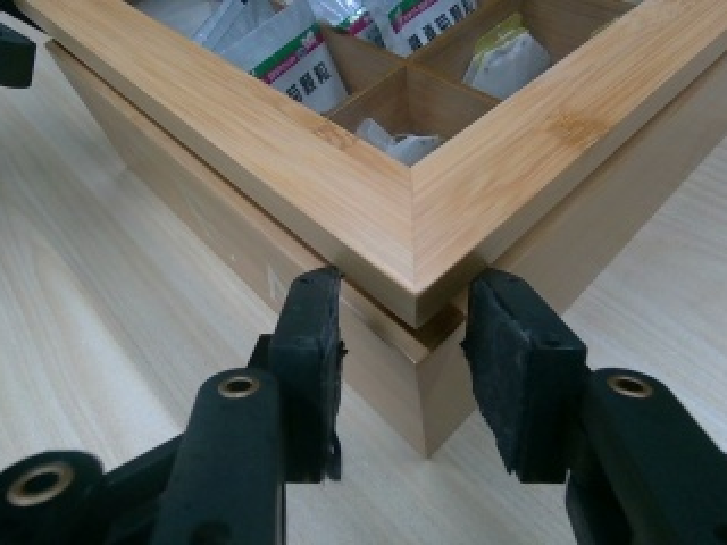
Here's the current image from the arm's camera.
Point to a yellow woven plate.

No yellow woven plate visible.

Give a pixel on the box, and its distance along the optical axis in cm.

(335, 160), 9.8 cm

